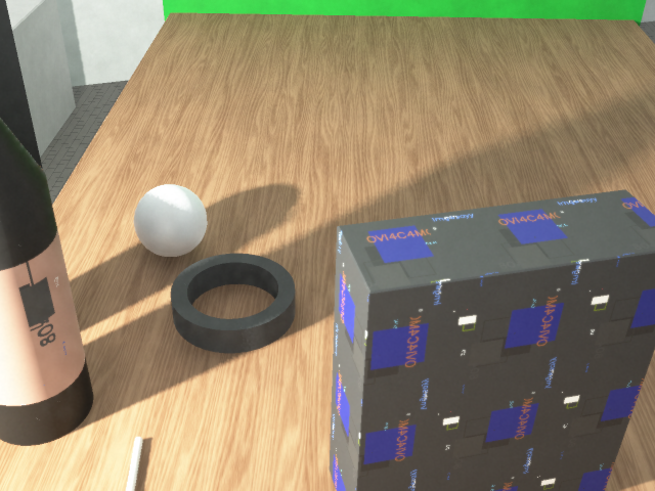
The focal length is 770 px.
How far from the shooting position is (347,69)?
1093mm

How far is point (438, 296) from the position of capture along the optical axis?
37.2 cm

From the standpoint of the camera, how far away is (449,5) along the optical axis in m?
1.269

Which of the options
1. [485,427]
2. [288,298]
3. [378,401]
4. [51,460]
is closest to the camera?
[378,401]

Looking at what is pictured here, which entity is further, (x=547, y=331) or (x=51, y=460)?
(x=51, y=460)

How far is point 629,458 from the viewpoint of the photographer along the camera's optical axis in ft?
1.753

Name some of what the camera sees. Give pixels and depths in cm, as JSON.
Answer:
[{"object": "ball", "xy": [170, 220], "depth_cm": 67.1}, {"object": "box", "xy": [495, 344], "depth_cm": 40.1}]

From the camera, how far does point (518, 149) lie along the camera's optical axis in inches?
35.44

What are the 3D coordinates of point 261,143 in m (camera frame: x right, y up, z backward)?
(-0.078, 0.120, -0.903)

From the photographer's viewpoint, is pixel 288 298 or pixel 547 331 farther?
pixel 288 298

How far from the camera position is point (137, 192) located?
31.80 inches

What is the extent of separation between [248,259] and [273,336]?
0.086 meters

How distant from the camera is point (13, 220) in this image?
0.434 metres

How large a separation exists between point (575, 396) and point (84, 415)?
0.334 m

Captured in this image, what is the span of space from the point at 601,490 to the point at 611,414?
0.074 metres

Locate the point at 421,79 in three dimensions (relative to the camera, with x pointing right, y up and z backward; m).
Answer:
(0.128, 0.228, -1.066)

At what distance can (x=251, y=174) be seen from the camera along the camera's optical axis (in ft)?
2.768

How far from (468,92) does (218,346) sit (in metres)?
0.579
